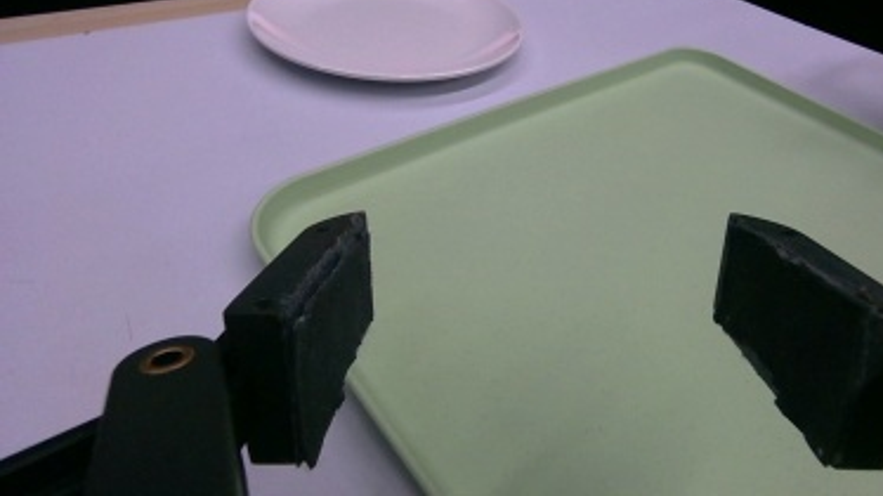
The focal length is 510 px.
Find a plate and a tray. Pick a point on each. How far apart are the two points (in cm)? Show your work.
Plate: at (383, 22), depth: about 41.0 cm
Tray: at (662, 225), depth: about 27.2 cm
Gap across the image: about 24.0 cm
Depth gap = 41.0 - 27.2 = 13.8 cm
Distance = sqrt(gap across the image^2 + depth gap^2) = sqrt(24.0^2 + 13.8^2) = 27.7 cm
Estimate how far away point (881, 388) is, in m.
0.069
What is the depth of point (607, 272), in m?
0.240
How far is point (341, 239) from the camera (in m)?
0.086
